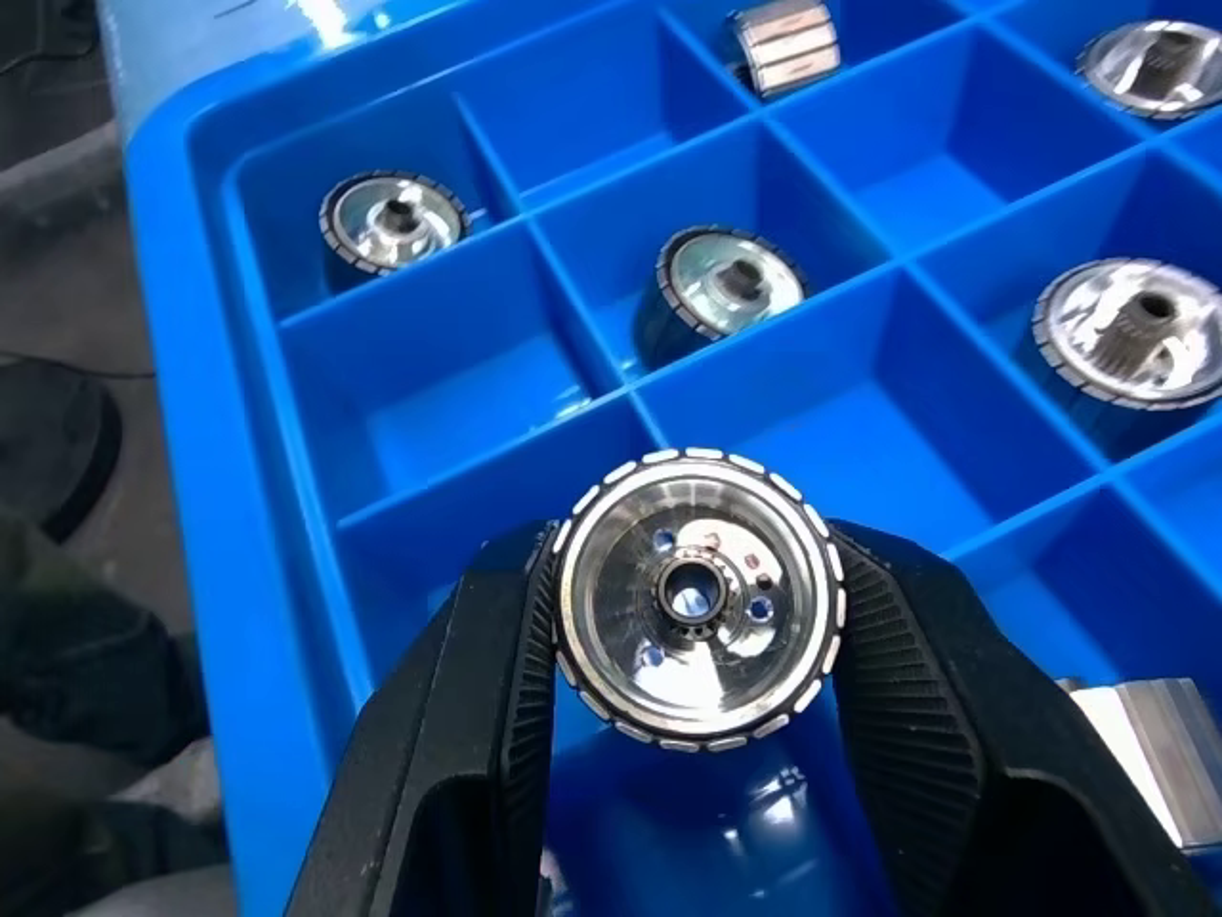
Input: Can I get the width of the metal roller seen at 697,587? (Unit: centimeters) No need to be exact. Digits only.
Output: 3
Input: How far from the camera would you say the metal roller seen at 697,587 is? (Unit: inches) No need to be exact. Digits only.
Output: 4
